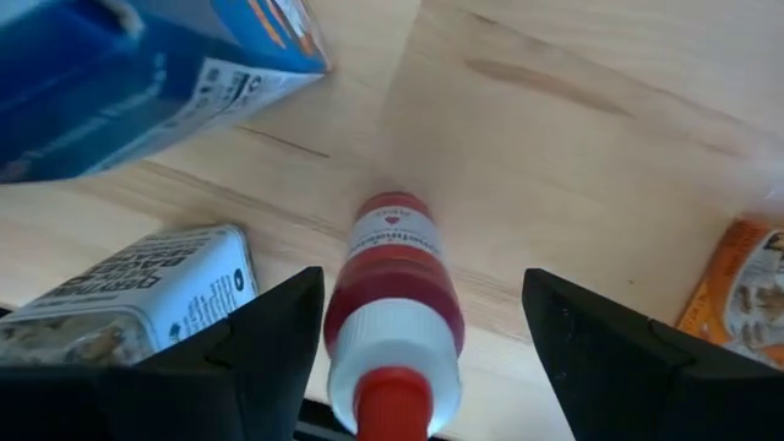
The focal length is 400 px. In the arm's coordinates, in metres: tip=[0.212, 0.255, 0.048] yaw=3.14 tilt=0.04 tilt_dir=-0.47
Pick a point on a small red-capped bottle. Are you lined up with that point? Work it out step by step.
Small red-capped bottle: at (393, 322)
Spot straight below the gripper: (428, 285)
Error right in the picture ~ -0.009 m
Error up in the picture ~ 0.007 m, ignoring height (the point only appears below the landing spot because of the viewpoint)
Picture right, in the arm's axes = (cos(yaw), sin(yaw)) = (cos(3.14), sin(3.14)) = (-1.000, 0.002)
Picture up, in the arm's axes = (-sin(yaw), cos(yaw)) = (-0.002, -1.000)
Move = error right * picture right + error up * picture up = -0.009 * (-1.000, 0.002) + 0.007 * (-0.002, -1.000) = (0.009, -0.007) m
New position = tip + move = (0.212, 0.255) + (0.009, -0.007) = (0.221, 0.248) m
Length of the move = sqrt(0.009**2 + (-0.007)**2) = 0.011 m
Lined up (within 0.02 m)? 0.011 < 0.02, so yes
